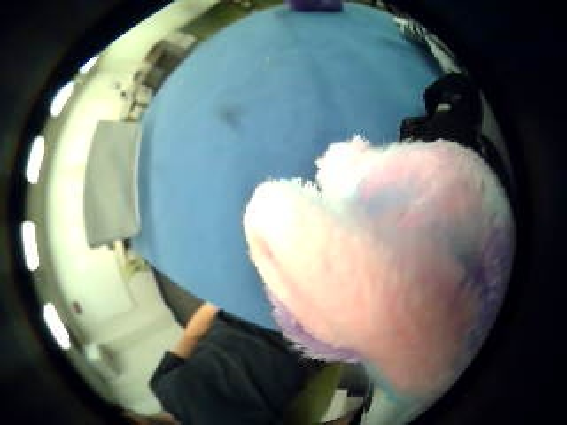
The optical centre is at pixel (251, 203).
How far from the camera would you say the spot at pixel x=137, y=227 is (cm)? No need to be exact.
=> About 27 cm.
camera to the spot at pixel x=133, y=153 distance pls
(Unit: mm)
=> Around 280 mm.
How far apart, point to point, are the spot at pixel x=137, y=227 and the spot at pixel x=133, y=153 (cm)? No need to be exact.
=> I get 20 cm.
